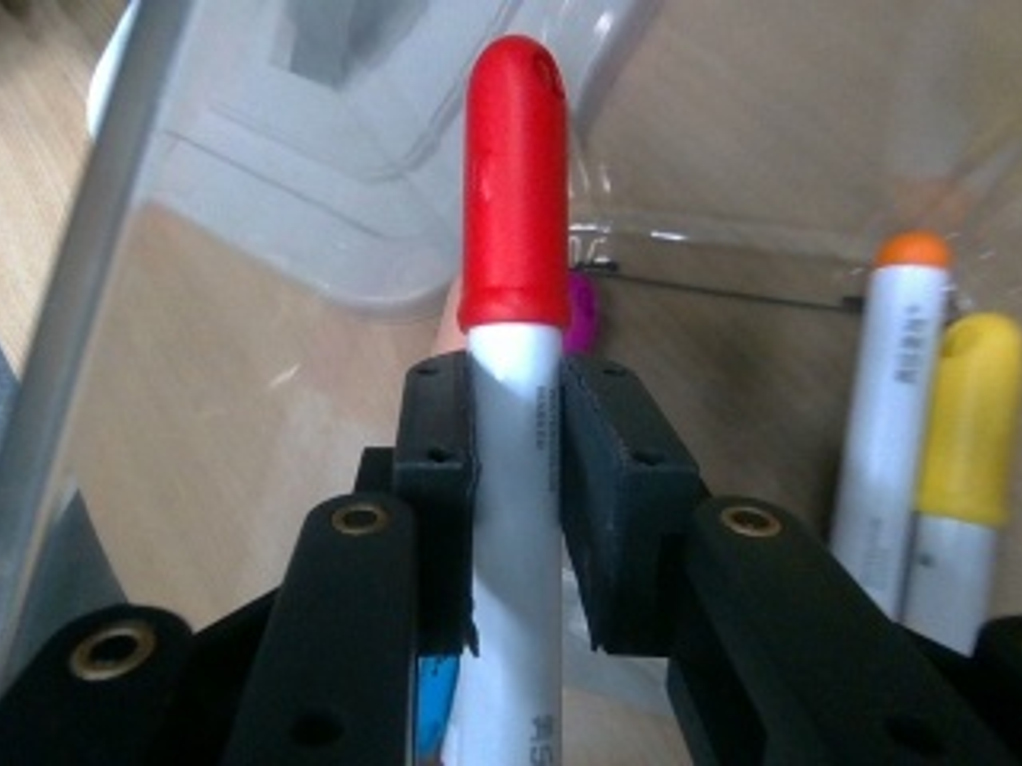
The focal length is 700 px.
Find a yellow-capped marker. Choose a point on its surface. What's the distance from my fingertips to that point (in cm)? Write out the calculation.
Where the fingertips would meet: at (500, 422), depth: about 11.2 cm
Yellow-capped marker: at (962, 435), depth: about 15.1 cm
Forward = object depth - fingertip depth = 15.1 - 11.2 = 3.9 cm
Right of the fingertips: about 10.5 cm
Down from the fingertips: about 0.5 cm
Straight-line distance = sqrt(forward^2 + right^2 + down^2) = sqrt(3.9^2 + 10.5^2 + 0.5^2) = 11.2 cm
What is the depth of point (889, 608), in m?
0.150
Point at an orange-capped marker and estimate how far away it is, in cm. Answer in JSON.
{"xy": [899, 397], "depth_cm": 15.4}
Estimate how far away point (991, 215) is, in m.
0.172
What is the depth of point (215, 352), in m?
0.231
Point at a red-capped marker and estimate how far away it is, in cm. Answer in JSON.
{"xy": [512, 304], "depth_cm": 9.8}
